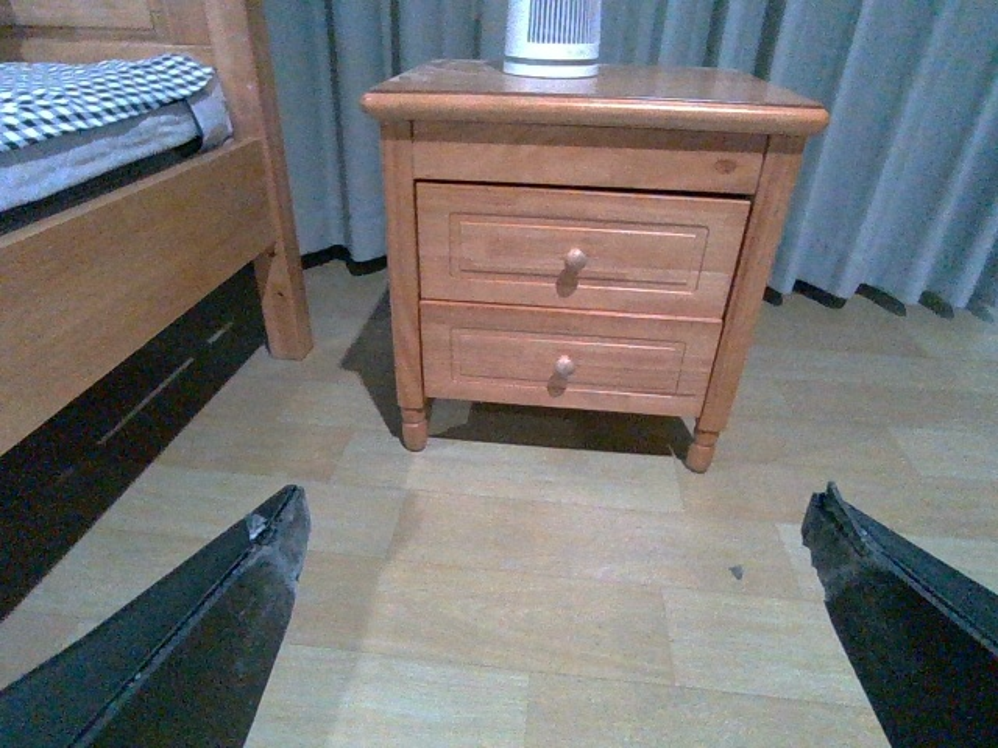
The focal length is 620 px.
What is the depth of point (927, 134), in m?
1.133
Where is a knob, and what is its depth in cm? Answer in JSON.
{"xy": [566, 366], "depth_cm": 77.3}
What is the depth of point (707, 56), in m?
1.037
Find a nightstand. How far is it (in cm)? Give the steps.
Position in the image: (583, 226)
Opposite edges: (388, 246), (768, 275)
Apparent span = √((768 - 388)² + (275 - 246)²) = 381 px
Physical span ≈ 43.0 cm
Distance from the camera = focal length · physical span / apparent span = 620 · 43.0 / 381 = 70.0 cm
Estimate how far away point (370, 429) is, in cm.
96.0
